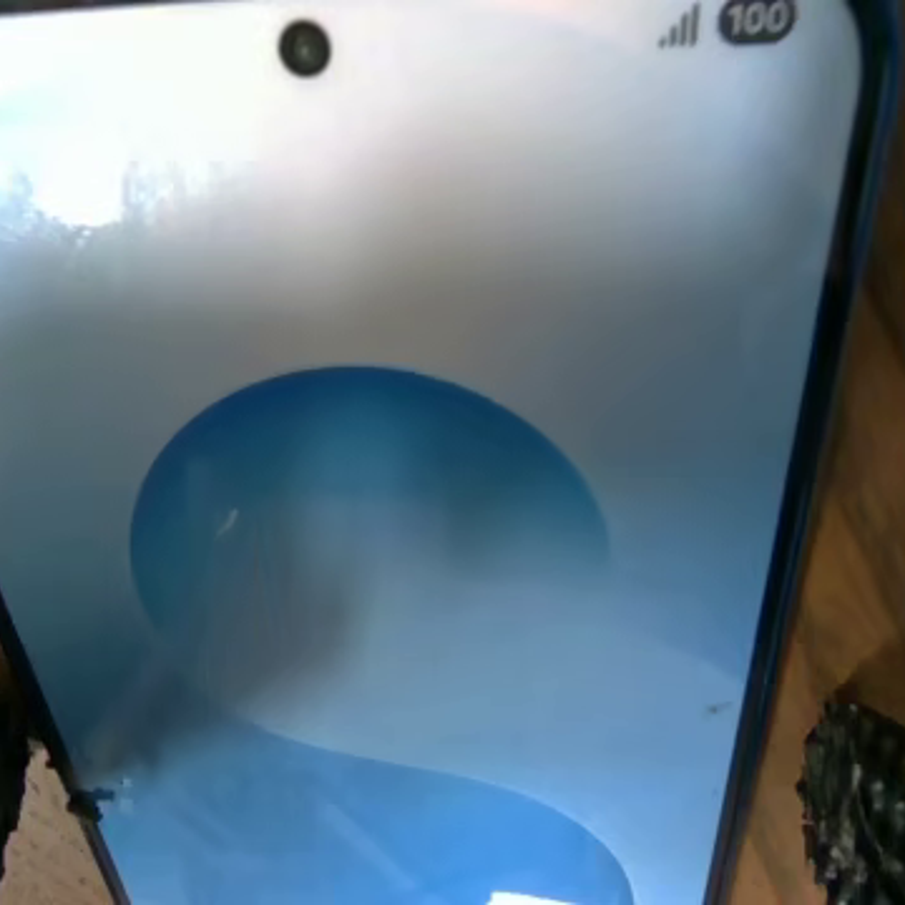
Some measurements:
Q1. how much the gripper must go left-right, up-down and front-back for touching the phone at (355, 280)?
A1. Left by 0.4 cm / up by 5.6 cm / back by 0.7 cm.

